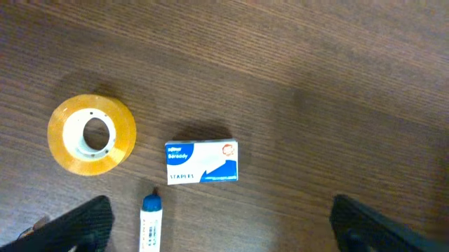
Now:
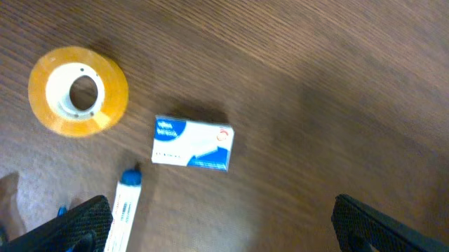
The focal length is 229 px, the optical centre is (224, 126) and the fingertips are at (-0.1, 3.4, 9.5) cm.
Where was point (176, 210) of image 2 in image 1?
[198, 225]
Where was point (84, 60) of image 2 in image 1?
[92, 105]
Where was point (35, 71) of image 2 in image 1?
[51, 123]
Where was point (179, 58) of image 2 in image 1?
[176, 86]
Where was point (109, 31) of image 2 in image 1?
[109, 73]
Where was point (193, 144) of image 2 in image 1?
[203, 162]
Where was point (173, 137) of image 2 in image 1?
[184, 159]
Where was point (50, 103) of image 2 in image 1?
[69, 149]
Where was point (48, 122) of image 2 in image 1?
[69, 166]
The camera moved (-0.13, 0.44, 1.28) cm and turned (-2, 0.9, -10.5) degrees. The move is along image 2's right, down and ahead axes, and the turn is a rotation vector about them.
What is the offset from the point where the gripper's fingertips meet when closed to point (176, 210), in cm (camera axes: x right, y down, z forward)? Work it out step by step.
Same point in image 1: (198, 225)
Lens distortion: small
With the camera's turn undone = (198, 225) rotated by (2, -0.9, 10.5) degrees = (178, 209)
Disparity in x = 178 - 176 = 2 px, too small to triangulate
Estimated depth: about 17.4 cm
Right of the camera = (x - centre x) * depth / focal length = (176 - 224) * 17.4 / 229 = -3.6 cm
Down from the camera = (y - centre y) * depth / focal length = (210 - 126) * 17.4 / 229 = 6.4 cm
From the fingertips = (right, down, depth) - fingertips = (-3.6, 6.4, 17.4) - (-0.1, 3.4, 9.5) = (-3.5, 3.0, 7.9) cm
Between the fingers? no
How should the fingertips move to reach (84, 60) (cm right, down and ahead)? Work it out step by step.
Same point in image 1: (92, 105)
Lens distortion: small
With the camera's turn undone = (92, 105) rotated by (2, -0.9, 10.5) degrees = (93, 72)
Disparity in y = 72 - 60 = 12 px
Pixels from centre = 72 - 126 = -54 px
Depth = (focal length * move down - pixels from centre * move ahead) / disparity = (229 * 0.44 - (-54) * 1.28) / 12 = (100.76 - (-69.12)) / 12 = 169.88 / 12 = 14.2 cm
Right of the camera: about -8.8 cm
Down from the camera: about -4.2 cm
From the fingertips = (right, down, depth) - fingertips = (-8.8, -4.2, 14.2) - (-0.1, 3.4, 9.5) = (-8.7, -7.6, 4.7) cm
Between the fingers? no
